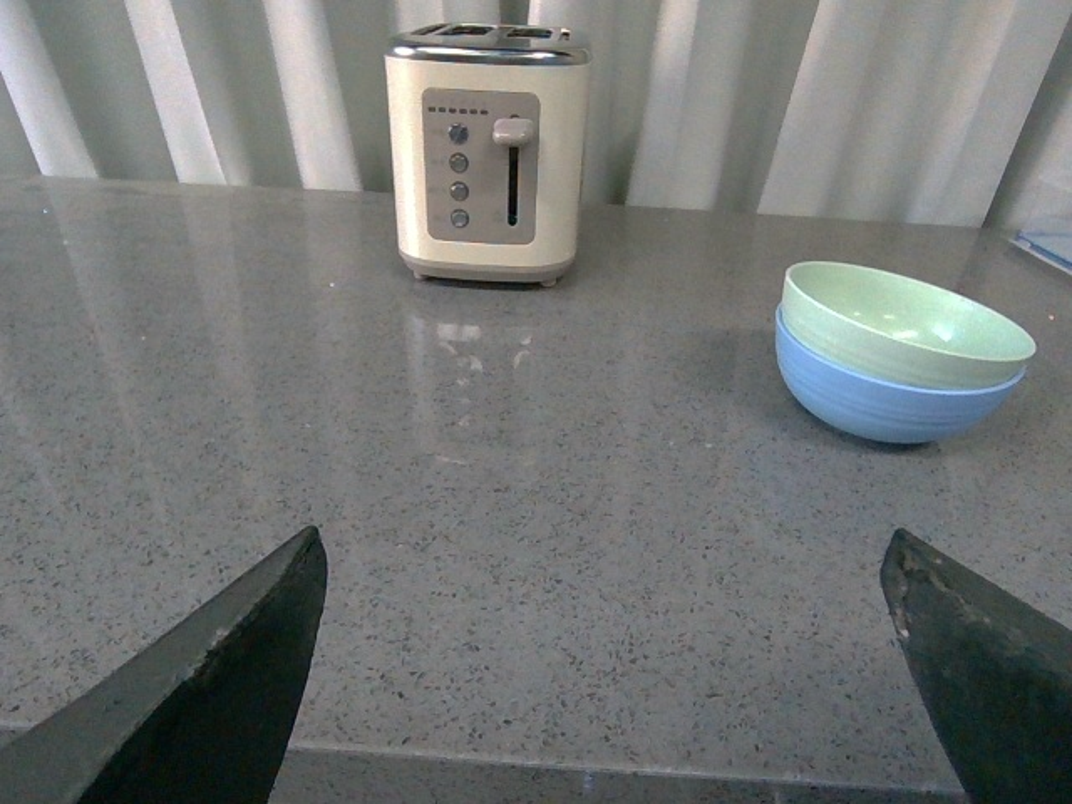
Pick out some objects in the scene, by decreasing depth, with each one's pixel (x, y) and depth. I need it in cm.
- cream toaster: [488, 121], 47.3 cm
- light green bowl: [885, 325], 42.7 cm
- blue bowl: [853, 402], 35.6 cm

